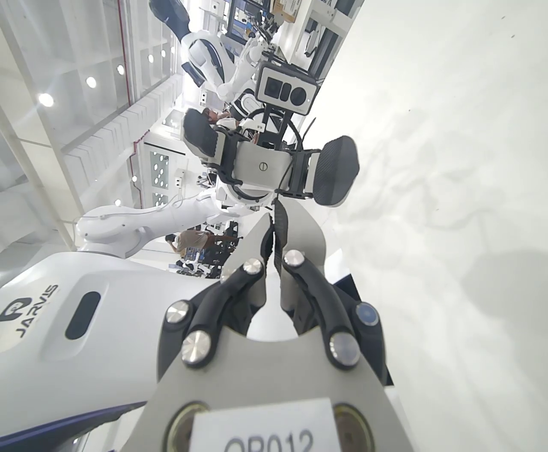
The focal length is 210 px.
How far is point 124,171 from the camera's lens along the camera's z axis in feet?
16.32

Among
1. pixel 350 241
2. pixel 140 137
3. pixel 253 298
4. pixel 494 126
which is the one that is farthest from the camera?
pixel 140 137

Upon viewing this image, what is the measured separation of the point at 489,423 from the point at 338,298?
0.18 m

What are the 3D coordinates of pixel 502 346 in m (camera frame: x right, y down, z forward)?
(0.161, 0.095, 0.137)

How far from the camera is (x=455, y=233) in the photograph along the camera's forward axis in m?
0.18

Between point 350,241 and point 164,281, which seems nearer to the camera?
point 350,241

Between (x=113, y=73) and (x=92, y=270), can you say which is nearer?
(x=92, y=270)

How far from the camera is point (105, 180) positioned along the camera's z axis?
14.271 feet

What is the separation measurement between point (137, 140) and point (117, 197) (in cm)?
161.2

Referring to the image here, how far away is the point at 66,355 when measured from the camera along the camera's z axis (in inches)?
10.31

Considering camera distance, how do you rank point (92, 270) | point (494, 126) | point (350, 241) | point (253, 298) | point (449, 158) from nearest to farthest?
point (253, 298) < point (494, 126) < point (449, 158) < point (350, 241) < point (92, 270)

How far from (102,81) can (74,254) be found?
5624 millimetres

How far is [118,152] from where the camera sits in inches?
174.91

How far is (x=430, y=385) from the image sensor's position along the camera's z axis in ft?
0.56

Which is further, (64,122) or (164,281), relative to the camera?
(64,122)

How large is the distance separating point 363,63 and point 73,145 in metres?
5.55

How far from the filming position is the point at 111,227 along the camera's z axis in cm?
44.8

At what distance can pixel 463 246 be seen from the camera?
171 millimetres

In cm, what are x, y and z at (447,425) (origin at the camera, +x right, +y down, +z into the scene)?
(13.7, 17.1, 15.4)

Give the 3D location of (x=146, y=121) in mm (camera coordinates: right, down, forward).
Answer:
(-3302, -2345, 4777)

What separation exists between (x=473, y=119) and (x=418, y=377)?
0.25 m

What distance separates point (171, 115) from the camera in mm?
5431

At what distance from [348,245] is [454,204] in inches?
5.60
